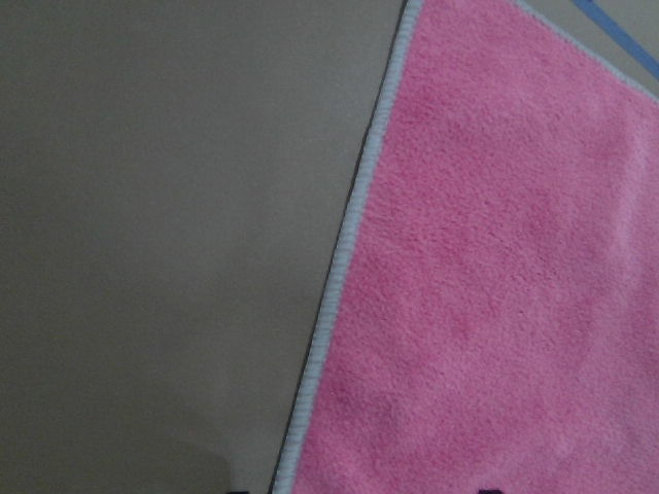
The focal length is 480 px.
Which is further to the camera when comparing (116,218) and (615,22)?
(615,22)

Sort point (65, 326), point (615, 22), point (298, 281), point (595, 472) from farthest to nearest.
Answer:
point (615, 22)
point (595, 472)
point (298, 281)
point (65, 326)

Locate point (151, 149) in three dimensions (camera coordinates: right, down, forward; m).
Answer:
(-0.057, -0.032, 0.154)

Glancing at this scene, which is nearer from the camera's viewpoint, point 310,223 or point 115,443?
point 115,443

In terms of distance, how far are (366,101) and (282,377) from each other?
108 mm

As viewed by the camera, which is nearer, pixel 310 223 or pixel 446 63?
pixel 310 223

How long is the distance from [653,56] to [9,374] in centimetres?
32.7

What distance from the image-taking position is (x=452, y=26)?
204 millimetres

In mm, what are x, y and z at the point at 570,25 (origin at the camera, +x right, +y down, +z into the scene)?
(119, -110, 235)

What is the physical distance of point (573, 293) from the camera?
0.22 meters

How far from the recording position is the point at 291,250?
0.17 m

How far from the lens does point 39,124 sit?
0.14 meters

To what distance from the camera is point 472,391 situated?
195mm

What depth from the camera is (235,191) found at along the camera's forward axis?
0.16m

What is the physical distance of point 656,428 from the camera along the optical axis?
23.9cm

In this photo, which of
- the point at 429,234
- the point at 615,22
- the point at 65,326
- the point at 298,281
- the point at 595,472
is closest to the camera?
the point at 65,326

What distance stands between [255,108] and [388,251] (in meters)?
0.07

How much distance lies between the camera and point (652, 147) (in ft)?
0.81

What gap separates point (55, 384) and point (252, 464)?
0.07m

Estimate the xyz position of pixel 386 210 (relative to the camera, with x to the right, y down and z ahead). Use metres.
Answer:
(0.022, -0.015, 0.185)

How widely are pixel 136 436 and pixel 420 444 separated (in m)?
0.10

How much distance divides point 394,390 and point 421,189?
0.08 metres

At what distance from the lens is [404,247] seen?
187 millimetres
